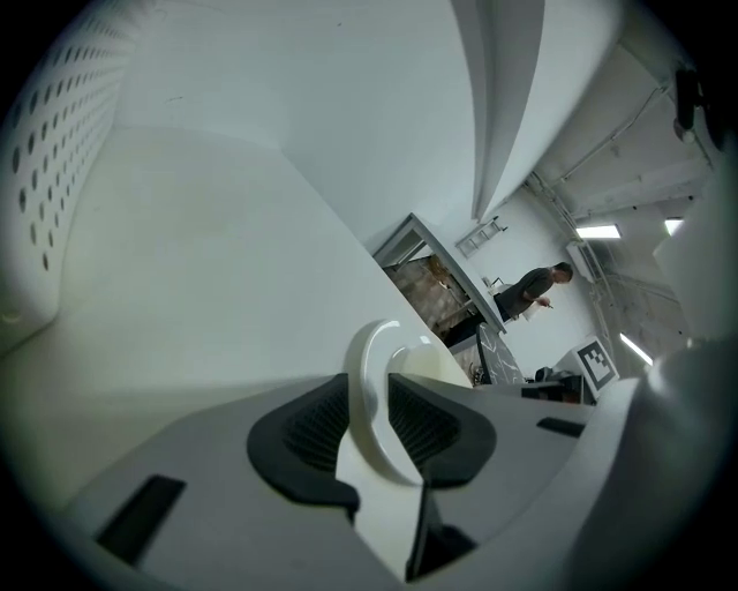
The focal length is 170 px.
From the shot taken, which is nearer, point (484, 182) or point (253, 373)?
point (253, 373)

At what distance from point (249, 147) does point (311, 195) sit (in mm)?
167

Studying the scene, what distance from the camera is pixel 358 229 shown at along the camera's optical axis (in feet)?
2.717

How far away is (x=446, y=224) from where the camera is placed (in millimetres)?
2064

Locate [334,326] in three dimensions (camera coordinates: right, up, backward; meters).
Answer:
(-0.027, -0.028, -0.137)

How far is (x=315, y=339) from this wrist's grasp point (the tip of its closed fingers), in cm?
5.0

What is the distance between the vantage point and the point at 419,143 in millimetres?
516

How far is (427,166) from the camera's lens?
68.9 cm

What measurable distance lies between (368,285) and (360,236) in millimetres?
769

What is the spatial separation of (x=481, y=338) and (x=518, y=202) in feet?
15.702

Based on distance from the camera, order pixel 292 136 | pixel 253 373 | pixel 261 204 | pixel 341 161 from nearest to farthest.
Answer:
1. pixel 253 373
2. pixel 261 204
3. pixel 292 136
4. pixel 341 161

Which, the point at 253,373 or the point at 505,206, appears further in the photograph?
the point at 505,206

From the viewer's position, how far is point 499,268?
3.740 metres

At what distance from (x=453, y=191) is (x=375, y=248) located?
0.791 meters

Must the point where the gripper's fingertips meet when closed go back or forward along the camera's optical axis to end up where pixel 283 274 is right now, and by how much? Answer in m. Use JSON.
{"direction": "forward", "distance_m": 0.025}

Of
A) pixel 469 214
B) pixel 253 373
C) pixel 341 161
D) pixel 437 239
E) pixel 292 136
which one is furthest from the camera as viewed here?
pixel 469 214

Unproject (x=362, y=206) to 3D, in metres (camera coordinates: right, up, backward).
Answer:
(-0.023, 0.358, -0.683)

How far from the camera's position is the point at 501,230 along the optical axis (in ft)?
11.614

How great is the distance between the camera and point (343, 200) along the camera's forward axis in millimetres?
577

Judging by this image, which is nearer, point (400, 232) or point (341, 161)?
point (341, 161)

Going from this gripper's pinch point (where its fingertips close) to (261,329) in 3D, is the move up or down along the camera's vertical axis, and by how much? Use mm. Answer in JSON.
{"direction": "up", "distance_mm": 29}

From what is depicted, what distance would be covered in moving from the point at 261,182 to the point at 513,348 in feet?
18.592

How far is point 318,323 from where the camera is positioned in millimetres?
129

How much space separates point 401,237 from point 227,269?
1172 millimetres

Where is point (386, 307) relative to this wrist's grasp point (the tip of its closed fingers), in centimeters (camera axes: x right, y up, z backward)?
(1.3, 3.5, -8.7)

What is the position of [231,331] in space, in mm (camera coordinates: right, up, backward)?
(-81, -24, -86)

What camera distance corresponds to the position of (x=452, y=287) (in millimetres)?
3451
